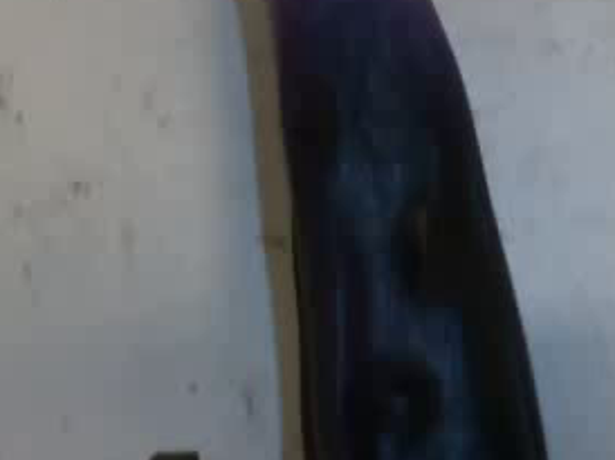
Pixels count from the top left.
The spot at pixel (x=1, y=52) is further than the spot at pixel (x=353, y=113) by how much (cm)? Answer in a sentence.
Depth difference is 4.6 cm.
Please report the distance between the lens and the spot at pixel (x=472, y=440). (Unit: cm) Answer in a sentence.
It's 19.2 cm away.
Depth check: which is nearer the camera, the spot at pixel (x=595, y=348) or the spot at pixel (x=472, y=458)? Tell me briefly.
Should be the spot at pixel (x=472, y=458).
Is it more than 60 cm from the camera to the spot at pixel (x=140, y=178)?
No
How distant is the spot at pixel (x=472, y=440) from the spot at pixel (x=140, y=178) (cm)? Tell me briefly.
About 8.7 cm, straight-line.
